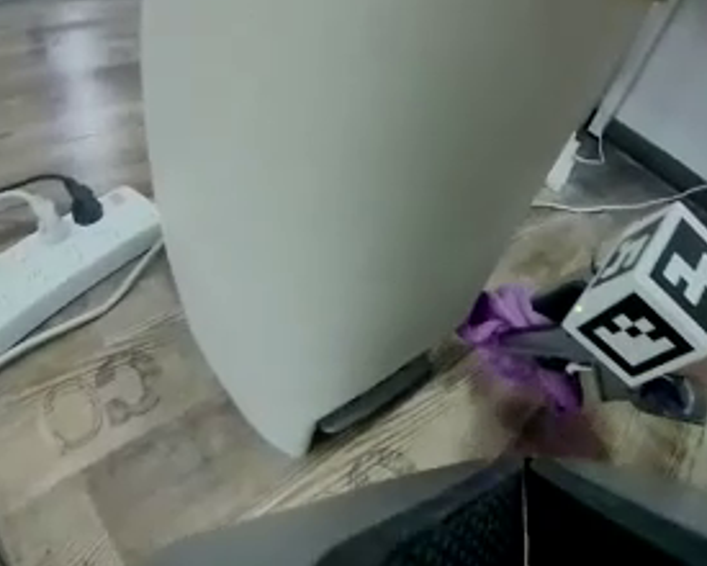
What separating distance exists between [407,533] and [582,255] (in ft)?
2.129

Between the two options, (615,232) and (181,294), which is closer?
(181,294)

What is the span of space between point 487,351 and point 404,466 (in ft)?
0.418

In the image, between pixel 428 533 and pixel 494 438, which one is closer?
pixel 428 533

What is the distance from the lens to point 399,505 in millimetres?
81

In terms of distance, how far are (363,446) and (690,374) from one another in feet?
0.873

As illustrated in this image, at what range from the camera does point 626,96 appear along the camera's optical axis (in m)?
1.037

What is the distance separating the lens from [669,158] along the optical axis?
0.987 meters

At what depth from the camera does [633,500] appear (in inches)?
2.54

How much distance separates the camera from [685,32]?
2.605ft

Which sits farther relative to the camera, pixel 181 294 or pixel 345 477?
pixel 181 294

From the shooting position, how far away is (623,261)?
0.182 m

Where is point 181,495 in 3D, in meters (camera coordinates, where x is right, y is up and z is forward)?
(-0.137, -0.152, 0.286)

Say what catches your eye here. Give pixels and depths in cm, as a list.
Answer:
- cloth (505,315): 31.5 cm

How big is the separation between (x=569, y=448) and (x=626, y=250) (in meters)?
0.245

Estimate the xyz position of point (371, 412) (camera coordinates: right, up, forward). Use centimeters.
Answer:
(1.2, -11.6, 35.2)

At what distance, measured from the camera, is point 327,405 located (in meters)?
0.258

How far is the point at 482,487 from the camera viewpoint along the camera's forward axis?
0.084m
